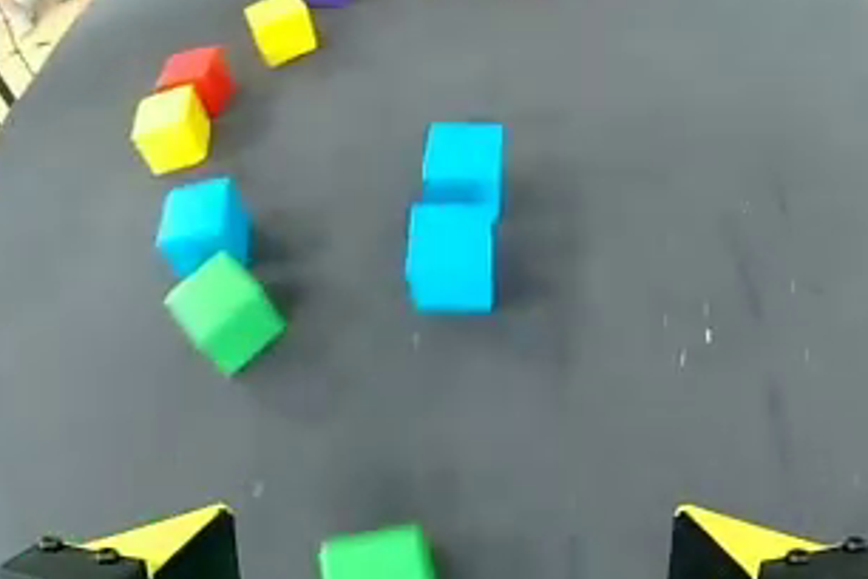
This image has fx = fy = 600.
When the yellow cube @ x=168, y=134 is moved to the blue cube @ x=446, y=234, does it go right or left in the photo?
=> right
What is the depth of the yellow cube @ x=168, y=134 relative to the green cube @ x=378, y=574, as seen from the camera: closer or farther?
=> farther
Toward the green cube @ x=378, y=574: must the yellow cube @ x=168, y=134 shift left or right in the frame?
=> right
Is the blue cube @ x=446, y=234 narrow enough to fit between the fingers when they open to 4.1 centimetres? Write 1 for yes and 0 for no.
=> 1
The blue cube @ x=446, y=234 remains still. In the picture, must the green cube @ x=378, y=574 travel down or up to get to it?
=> up
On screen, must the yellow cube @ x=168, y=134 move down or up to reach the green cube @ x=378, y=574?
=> down
